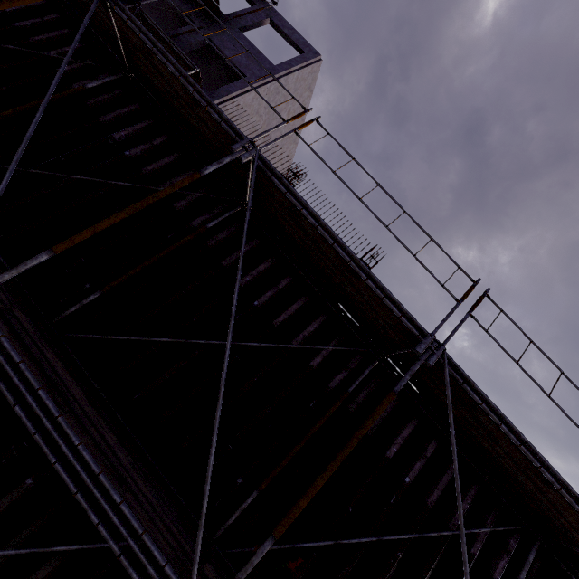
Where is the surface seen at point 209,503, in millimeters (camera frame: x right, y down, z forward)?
(-1187, 3173, 4293)

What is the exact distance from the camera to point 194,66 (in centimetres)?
1148

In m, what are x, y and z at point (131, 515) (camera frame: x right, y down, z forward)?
(-1.52, 2.17, 2.78)

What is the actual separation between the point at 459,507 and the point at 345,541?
200cm

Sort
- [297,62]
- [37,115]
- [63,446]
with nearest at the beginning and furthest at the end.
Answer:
[63,446] < [37,115] < [297,62]

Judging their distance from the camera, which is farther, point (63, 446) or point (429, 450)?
point (429, 450)

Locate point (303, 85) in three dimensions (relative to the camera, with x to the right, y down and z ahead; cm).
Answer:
(79, -1156, 1641)

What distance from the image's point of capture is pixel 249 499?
427 centimetres

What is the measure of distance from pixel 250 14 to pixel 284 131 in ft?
19.2

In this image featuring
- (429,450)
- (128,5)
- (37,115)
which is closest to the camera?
(37,115)

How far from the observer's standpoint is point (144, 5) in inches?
696

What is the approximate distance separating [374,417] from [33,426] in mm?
3618

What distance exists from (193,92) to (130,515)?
220 inches

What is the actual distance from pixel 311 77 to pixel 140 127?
1407 cm

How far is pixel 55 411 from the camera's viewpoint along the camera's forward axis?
2912 mm

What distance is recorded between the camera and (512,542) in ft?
16.3

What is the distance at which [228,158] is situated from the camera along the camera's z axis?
14.1 ft

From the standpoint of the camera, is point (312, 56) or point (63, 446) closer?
point (63, 446)

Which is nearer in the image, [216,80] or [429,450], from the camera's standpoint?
[429,450]

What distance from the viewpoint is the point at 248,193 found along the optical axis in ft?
18.2

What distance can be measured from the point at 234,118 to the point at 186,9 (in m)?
6.02

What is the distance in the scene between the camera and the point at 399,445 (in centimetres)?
508

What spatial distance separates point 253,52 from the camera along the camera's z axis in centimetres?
1466
